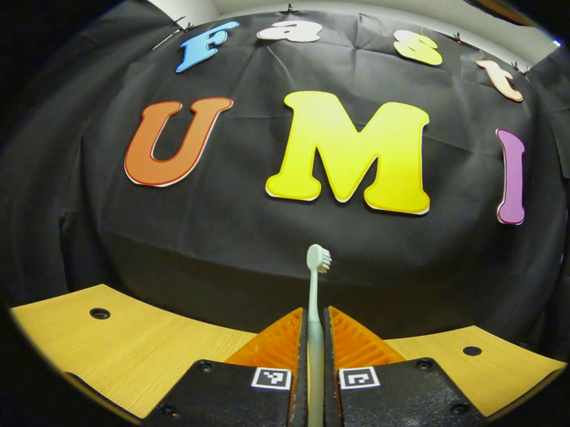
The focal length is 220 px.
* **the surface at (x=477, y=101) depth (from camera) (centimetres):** 39
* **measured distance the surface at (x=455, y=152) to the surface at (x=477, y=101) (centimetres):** 28
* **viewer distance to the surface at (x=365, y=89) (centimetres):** 46
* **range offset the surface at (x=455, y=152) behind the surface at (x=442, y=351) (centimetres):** 10
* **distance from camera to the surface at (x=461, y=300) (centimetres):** 38
